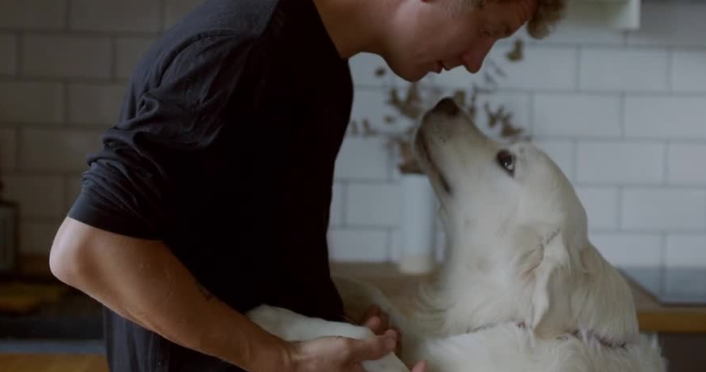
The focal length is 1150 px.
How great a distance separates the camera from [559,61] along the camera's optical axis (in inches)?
105

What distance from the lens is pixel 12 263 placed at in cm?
252

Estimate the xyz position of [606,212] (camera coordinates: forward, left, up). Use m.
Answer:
(2.70, -0.60, -0.06)

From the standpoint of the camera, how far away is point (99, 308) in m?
2.27

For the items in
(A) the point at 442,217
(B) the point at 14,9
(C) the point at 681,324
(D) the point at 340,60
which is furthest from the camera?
(B) the point at 14,9

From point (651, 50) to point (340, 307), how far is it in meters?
1.50

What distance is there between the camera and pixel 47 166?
265 cm

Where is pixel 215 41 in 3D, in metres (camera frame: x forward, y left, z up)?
(1.14, 0.14, 0.14)

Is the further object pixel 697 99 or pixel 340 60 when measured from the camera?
pixel 697 99

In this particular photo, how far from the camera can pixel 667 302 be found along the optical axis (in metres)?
2.25

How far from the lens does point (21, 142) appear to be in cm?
264

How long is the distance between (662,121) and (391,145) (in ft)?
2.10

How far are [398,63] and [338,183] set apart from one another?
1325 mm

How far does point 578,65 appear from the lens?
2.66 metres

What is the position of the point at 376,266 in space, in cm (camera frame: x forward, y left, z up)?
(266, -5, -18)

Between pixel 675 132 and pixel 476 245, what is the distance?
4.29 ft

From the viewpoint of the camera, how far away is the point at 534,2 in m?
1.38

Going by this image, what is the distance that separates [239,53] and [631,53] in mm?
1716

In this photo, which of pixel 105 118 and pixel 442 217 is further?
pixel 105 118

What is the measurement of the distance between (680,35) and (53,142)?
4.81ft

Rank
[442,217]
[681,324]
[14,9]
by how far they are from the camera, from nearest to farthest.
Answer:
[442,217] < [681,324] < [14,9]

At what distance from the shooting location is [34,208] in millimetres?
2671
